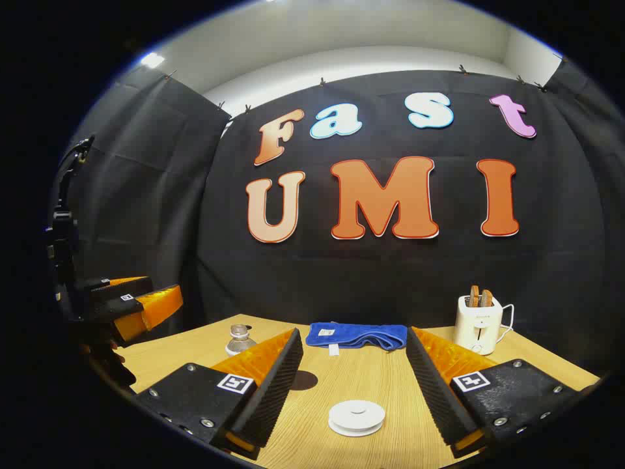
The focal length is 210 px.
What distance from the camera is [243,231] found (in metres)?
0.876

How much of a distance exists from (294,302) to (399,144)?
0.766m

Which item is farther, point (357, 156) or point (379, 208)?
point (357, 156)

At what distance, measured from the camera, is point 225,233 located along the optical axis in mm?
932

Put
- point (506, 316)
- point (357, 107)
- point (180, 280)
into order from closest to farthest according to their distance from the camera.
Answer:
point (506, 316), point (357, 107), point (180, 280)

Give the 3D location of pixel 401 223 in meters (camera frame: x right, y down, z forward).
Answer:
(0.274, -0.039, 0.599)

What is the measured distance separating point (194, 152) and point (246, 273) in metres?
0.906

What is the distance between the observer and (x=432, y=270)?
0.552 metres

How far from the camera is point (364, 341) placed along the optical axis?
1.699ft

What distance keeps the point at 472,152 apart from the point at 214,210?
1.182 meters

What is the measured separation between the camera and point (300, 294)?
73.0 centimetres

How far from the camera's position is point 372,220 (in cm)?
64.1

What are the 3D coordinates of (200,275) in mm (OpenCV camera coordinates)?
(-626, 240, 996)

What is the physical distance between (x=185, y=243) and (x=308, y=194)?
28.01 inches

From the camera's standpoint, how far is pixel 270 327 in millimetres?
700

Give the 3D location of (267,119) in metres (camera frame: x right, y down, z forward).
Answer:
(-0.297, -0.748, 1.013)

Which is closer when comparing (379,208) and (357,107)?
(379,208)

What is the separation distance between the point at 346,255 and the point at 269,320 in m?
0.457

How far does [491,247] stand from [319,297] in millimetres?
614

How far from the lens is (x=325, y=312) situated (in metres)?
0.693

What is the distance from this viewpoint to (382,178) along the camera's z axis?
643 mm

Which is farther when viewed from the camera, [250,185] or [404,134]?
[250,185]

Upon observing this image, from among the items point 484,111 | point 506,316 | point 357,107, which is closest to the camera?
point 506,316
